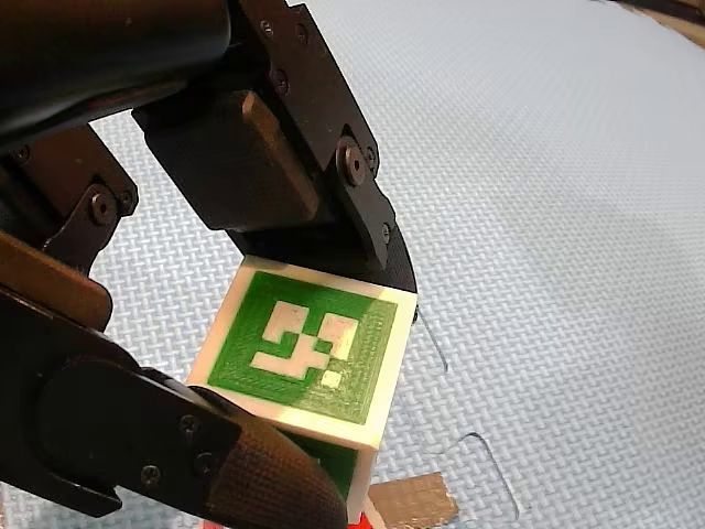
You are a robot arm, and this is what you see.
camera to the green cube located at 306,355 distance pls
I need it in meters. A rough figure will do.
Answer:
0.13 meters
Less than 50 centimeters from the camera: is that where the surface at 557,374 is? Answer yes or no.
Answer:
yes
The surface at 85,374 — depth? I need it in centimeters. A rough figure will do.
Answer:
9 centimeters
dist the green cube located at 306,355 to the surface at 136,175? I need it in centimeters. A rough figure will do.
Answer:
17 centimeters
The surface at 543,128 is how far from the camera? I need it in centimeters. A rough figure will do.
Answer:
36 centimeters
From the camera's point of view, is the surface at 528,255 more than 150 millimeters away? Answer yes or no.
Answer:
yes
